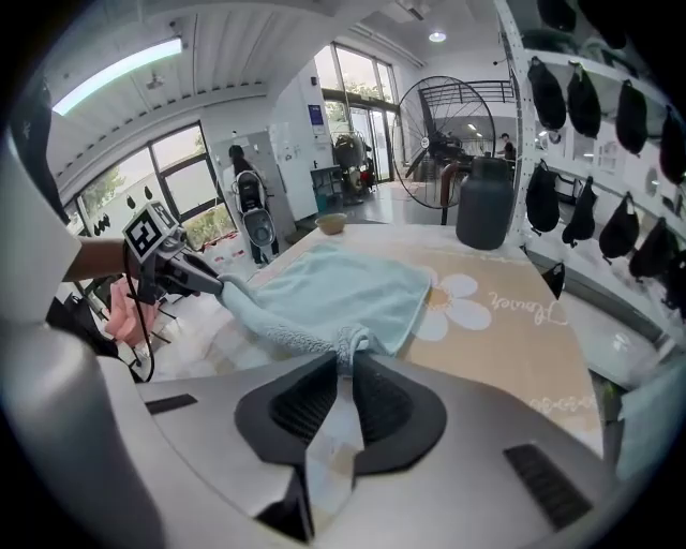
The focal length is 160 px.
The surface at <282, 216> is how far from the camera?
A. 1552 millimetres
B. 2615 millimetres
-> B.
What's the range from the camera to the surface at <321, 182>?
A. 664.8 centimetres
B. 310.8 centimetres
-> B.
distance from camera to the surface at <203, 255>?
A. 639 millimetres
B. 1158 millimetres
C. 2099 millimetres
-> C.
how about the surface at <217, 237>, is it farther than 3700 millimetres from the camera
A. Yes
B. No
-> B.
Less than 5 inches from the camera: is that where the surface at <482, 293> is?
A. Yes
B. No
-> B.
